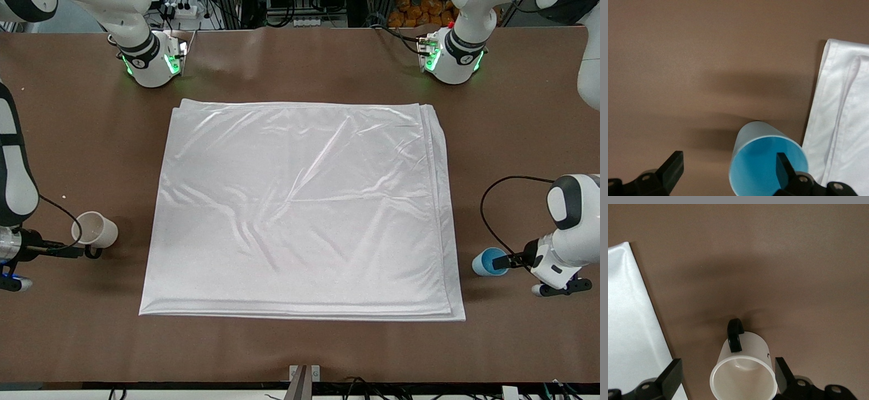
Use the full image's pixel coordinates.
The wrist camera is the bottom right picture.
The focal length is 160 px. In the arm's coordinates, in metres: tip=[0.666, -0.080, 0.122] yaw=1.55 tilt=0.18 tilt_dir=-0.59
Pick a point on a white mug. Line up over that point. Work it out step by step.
White mug: pixel (744, 370)
Where the gripper would land: (735, 334)
Error right in the picture ~ 0.010 m
Error up in the picture ~ -0.108 m
Picture right, in the arm's axes = (cos(yaw), sin(yaw)) = (cos(1.55), sin(1.55)) = (0.021, 1.000)
Picture up, in the arm's axes = (-sin(yaw), cos(yaw)) = (-1.000, 0.021)
Move = error right * picture right + error up * picture up = 0.010 * (0.021, 1.000) + (-0.108) * (-1.000, 0.021) = (0.108, 0.008) m
New position = tip + move = (0.666, -0.080) + (0.108, 0.008) = (0.774, -0.072) m
Distance to move = sqrt(0.108**2 + 0.008**2) = 0.108 m
Lined up before moving (within 0.02 m)? 0.108 >= 0.02, so no
